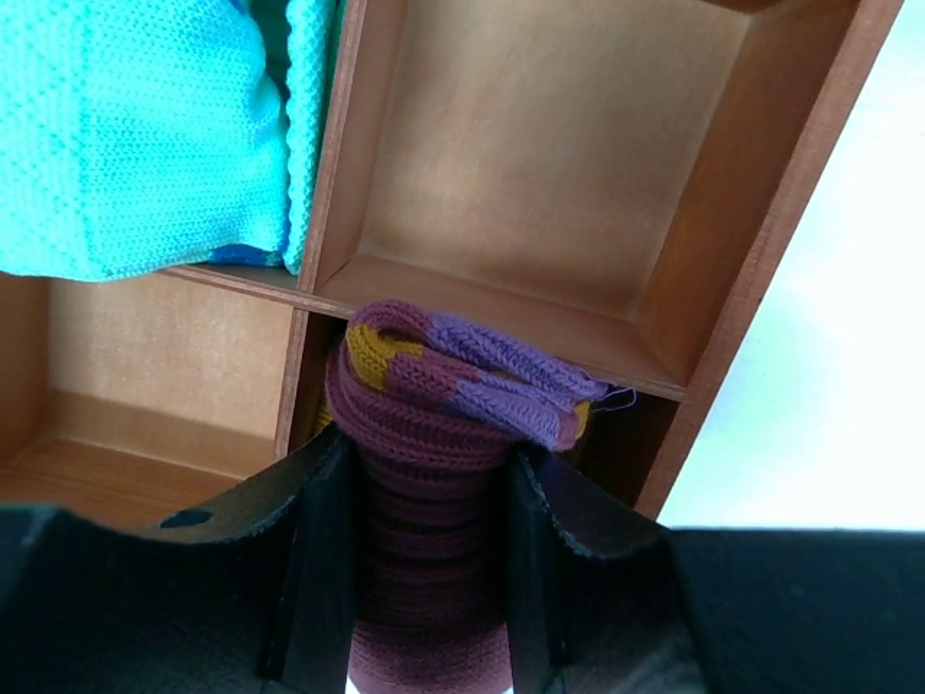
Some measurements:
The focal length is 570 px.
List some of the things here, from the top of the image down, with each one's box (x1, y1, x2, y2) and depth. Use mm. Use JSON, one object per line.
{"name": "turquoise knitted garment", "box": [0, 0, 334, 280], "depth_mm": 92}
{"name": "wooden compartment box", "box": [0, 0, 902, 523], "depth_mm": 151}

